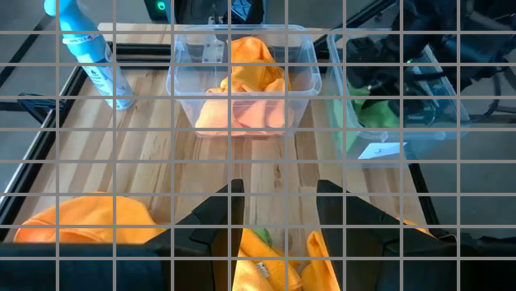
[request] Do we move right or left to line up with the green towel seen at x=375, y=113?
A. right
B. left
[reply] A
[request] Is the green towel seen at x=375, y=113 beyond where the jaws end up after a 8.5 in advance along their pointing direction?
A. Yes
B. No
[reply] A
